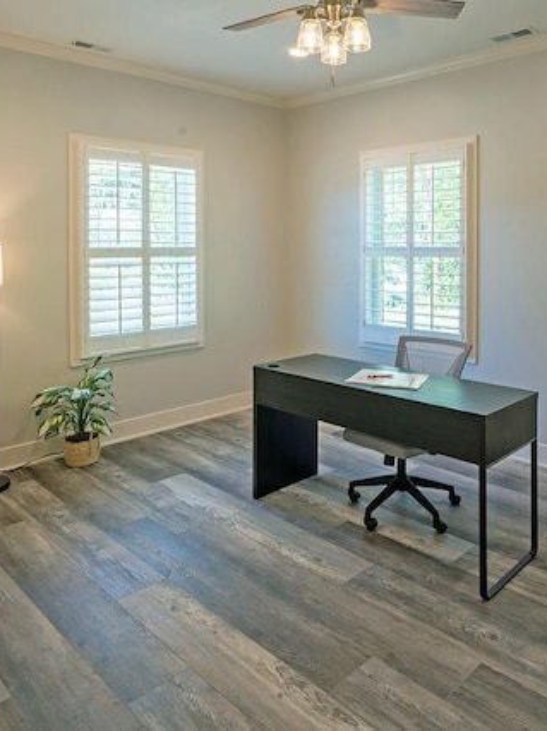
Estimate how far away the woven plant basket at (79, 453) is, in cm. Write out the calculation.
Endpoints: (62, 450), (101, 450)
Physical size ~ 26.4 cm
Apparent size = 101 - 62 = 39 px
Focal length ~ 630 px
Depth = focal length * physical size / apparent size = 630 * 26.4 / 39 = 426.5 cm
